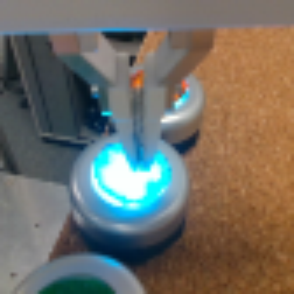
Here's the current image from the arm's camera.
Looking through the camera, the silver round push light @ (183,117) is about 24 centimetres away.
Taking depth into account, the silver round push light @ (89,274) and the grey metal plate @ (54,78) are 143 centimetres apart.
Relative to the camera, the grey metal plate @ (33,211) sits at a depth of 70 centimetres.
